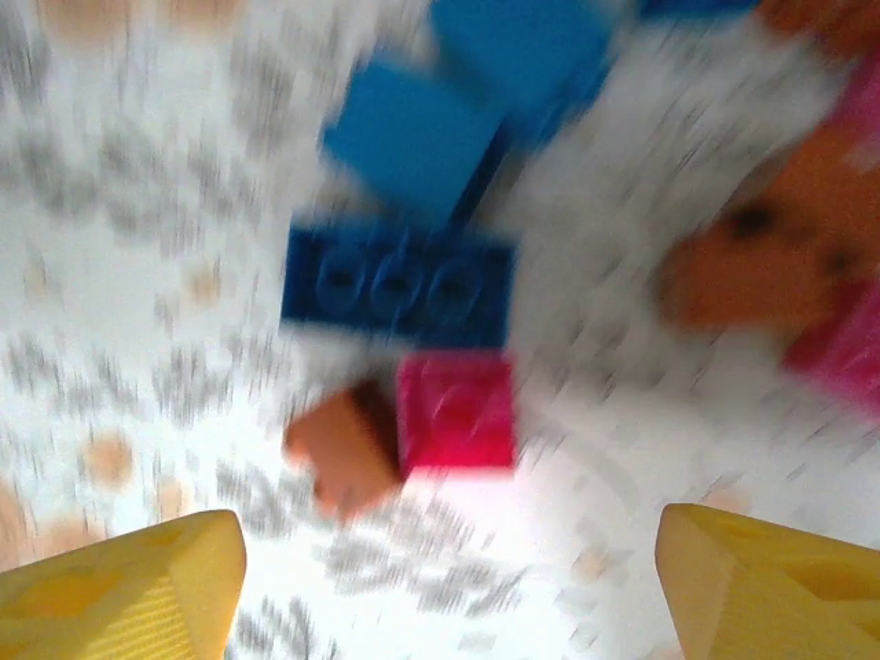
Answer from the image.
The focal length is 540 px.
Operator: Were this image turned on its side clockwise, would the magenta-pink lego seen at (457, 425) be shown above or below the pink brick seen at (835, 356)?
Robot: above
Operator: Would a hand coming straight in from the right edge of the frame pass the pink brick seen at (835, 356)'s horizontal position before reaching the magenta-pink lego seen at (457, 425)'s?
Robot: yes
